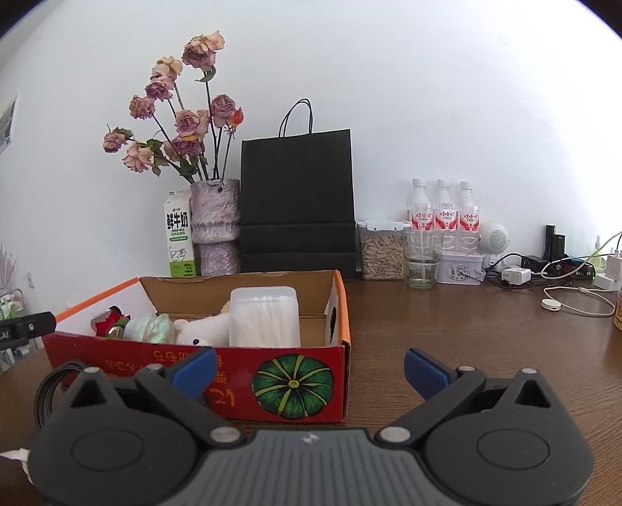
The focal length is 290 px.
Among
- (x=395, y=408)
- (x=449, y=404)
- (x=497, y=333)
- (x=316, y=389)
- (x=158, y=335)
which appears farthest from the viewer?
(x=497, y=333)

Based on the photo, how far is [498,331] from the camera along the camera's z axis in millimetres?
333

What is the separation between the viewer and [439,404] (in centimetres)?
6.7

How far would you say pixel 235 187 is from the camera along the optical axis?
2.104 ft

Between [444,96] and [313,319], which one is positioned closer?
[313,319]

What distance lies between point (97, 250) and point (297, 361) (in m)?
1.03

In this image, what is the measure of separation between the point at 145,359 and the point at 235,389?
77 millimetres

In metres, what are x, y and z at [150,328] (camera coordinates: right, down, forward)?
(-0.178, 0.052, 0.283)

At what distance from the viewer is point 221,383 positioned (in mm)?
198

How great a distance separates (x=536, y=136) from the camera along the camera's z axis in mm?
545

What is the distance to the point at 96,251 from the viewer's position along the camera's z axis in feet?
2.79

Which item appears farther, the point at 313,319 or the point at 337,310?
the point at 313,319

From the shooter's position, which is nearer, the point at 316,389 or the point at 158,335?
the point at 316,389

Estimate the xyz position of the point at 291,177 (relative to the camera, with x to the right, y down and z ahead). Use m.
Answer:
(-0.042, -0.222, 0.593)

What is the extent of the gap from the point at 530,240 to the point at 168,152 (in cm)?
98.5

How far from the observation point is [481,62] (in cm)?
51.9

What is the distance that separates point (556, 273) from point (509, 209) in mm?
212

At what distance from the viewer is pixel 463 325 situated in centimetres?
36.6

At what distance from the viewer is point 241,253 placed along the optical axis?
2.316 ft

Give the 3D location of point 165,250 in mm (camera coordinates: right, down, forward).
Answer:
(-446, -95, 799)

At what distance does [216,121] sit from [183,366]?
1.900ft

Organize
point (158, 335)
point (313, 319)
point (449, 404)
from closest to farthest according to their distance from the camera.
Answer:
point (449, 404), point (158, 335), point (313, 319)

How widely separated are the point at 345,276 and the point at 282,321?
14.91 inches
